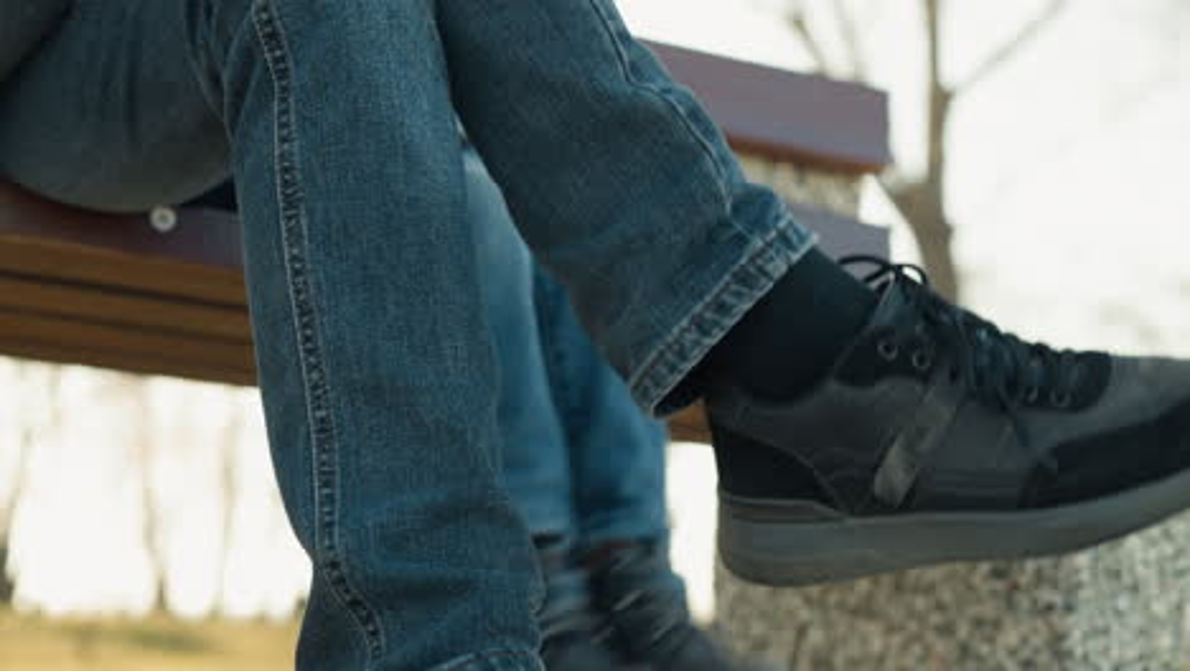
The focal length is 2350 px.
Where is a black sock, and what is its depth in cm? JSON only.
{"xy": [792, 331], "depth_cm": 156.3}
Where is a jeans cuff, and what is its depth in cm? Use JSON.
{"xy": [718, 316], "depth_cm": 151.6}
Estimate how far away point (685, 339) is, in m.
1.520
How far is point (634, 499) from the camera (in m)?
1.908
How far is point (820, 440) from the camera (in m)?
1.600
